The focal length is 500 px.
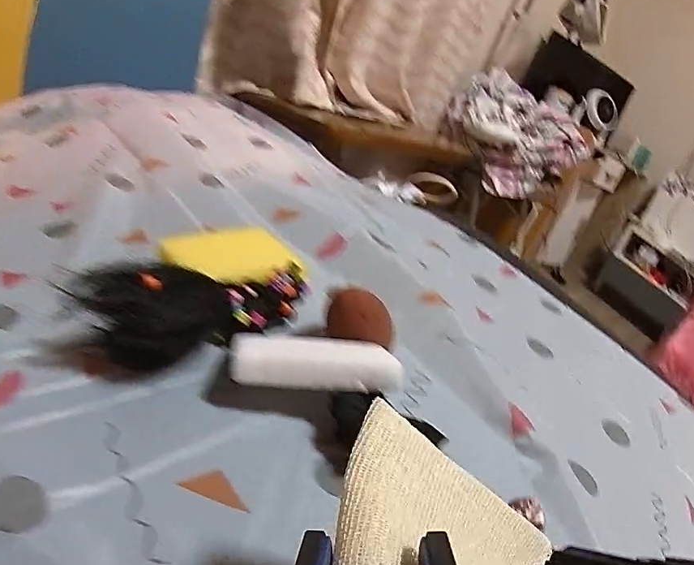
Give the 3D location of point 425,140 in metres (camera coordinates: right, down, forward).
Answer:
(0.194, -0.378, 1.257)

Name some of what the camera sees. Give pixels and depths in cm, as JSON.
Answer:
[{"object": "brown sponge", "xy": [359, 315], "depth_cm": 33.5}, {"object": "black wig", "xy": [151, 321], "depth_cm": 25.5}, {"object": "cream cloth", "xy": [389, 549], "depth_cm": 11.0}, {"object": "table", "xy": [224, 447], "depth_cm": 24.7}, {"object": "white foam block", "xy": [317, 366], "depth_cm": 27.7}, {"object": "yellow sponge", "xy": [228, 250], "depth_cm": 37.5}]

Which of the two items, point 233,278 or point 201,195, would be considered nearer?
point 233,278

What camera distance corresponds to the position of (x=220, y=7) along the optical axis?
1.081 metres

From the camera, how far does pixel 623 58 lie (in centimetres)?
245.2

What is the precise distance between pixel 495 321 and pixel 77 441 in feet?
1.304

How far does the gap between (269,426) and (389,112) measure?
122.2 cm

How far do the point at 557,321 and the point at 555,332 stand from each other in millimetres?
34

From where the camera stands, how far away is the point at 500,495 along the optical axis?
0.268m

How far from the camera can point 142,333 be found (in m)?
0.253

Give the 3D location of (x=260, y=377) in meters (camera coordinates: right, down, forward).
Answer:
(-0.048, 0.051, 0.268)

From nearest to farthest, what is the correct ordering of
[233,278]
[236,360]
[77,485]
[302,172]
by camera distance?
[77,485], [236,360], [233,278], [302,172]

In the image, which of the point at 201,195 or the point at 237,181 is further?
the point at 237,181

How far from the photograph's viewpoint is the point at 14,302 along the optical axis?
0.957 feet

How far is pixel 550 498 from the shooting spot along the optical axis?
274 mm

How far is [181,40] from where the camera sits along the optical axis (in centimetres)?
92.1

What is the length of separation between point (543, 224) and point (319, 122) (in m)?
1.458

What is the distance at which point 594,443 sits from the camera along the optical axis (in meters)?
0.354
